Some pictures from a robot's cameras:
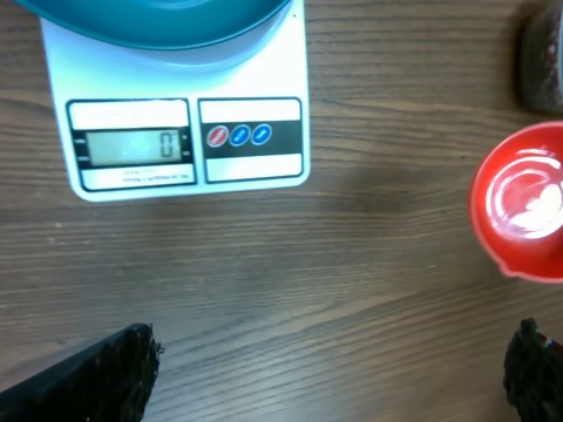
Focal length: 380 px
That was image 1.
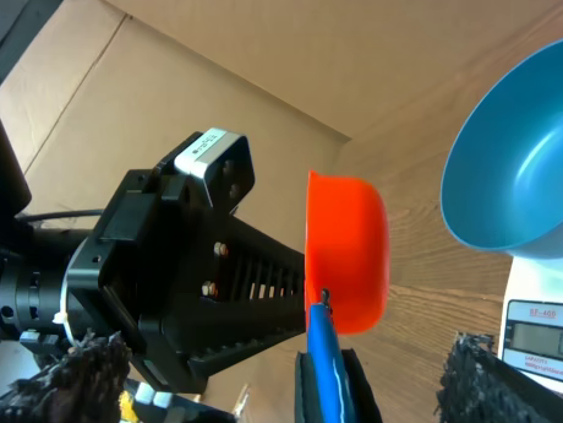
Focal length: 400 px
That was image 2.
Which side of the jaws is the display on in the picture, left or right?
Right

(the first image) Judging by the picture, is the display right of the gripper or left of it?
Left

